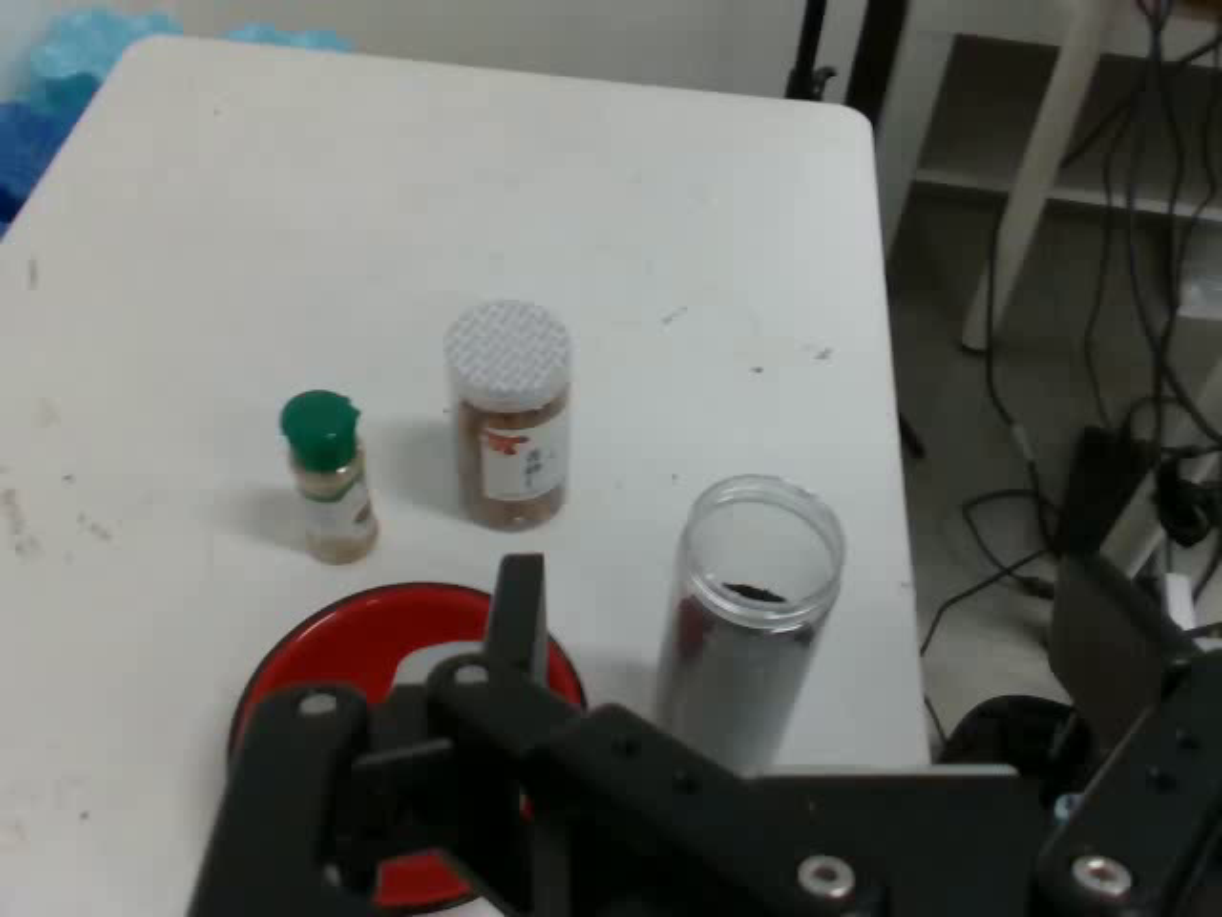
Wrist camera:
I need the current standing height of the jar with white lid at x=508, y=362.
It's 11.8cm tall.
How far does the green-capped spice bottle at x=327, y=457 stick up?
I'd say 10.2cm.
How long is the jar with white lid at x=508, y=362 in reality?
I'd guess 13.0cm.
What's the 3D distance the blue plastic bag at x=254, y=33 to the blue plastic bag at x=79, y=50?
I'd say 14.8cm.
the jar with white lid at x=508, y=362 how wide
Approximately 6.0cm.
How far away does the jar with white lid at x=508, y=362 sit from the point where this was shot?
Approximately 56.8cm.
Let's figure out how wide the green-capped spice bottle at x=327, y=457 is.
Just about 3.3cm.
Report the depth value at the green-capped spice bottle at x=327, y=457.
It's roughly 56.2cm from the lens.
